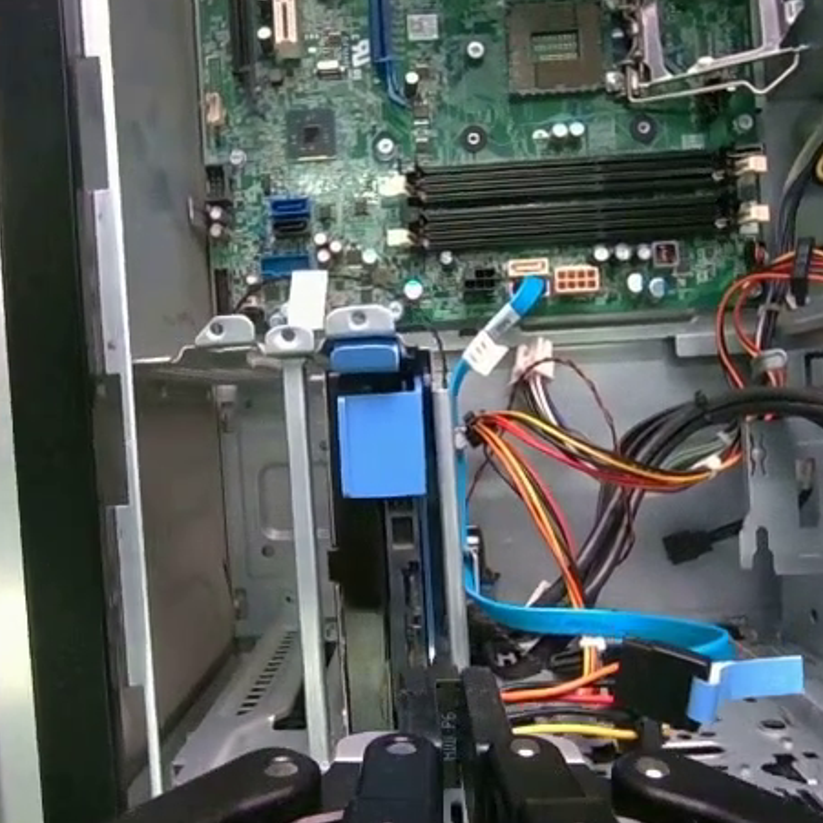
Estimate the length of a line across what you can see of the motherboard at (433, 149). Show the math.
Real span ~ 24.2 cm
Opposite edges: (205, 149), (756, 149)
Span in the image = 756 - 205 = 551 px
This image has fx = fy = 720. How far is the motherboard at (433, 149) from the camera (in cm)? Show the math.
Distance = focal length * real span / span in the image = 720 * 24.2 / 551 = 31.6 cm
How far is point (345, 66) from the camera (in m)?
0.322
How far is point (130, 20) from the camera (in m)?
0.255
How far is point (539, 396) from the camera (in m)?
0.312
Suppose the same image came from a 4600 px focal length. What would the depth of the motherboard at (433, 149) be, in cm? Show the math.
Distance = focal length * real span / span in the image = 4600 * 24.2 / 551 = 202.0 cm
